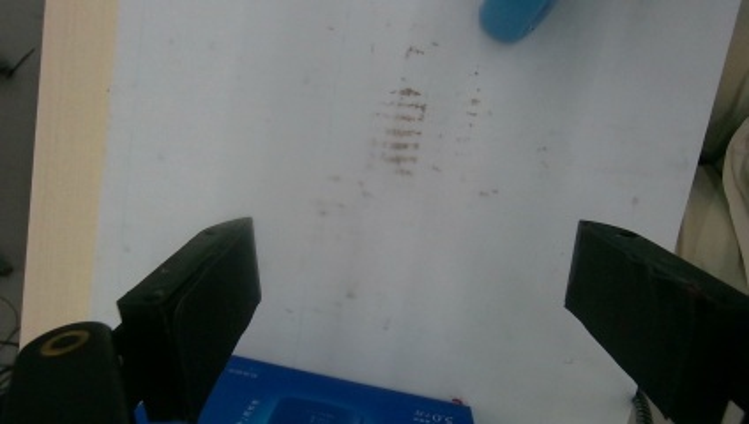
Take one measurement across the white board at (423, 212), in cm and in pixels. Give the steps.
Actual span ≈ 50.3 cm
Endpoints: (101, 212), (680, 212)
Span in pixels = 680 - 101 = 579 px
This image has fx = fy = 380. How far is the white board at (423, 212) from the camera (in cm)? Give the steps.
Depth = focal length * actual span / span in pixels = 380 * 50.3 / 579 = 33.0 cm
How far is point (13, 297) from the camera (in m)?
1.145
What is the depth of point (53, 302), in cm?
37.0
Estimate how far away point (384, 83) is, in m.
0.316
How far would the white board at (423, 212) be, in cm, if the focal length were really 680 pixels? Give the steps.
Depth = focal length * actual span / span in pixels = 680 * 50.3 / 579 = 59.1 cm
